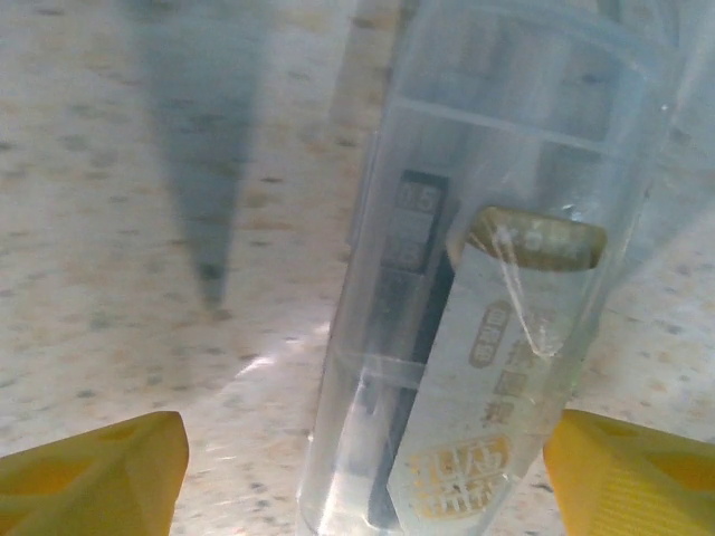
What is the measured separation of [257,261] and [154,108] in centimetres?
3.3

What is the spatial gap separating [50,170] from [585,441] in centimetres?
11.1

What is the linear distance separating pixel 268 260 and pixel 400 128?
0.04m

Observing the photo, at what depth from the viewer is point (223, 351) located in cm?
9.8

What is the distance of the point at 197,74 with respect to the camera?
0.07 meters

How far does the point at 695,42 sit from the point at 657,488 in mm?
71

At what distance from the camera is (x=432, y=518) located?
90 mm

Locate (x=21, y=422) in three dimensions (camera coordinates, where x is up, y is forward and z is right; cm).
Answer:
(-3.7, 10.6, -8.3)

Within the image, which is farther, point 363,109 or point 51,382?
point 51,382

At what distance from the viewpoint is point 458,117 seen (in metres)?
0.07

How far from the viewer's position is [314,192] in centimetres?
8.3

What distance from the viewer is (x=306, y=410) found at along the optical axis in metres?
0.10

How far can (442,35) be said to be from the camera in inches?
2.81

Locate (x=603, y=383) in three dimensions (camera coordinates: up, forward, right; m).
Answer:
(-0.026, 0.101, 0.057)

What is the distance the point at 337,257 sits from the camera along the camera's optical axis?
0.291 ft
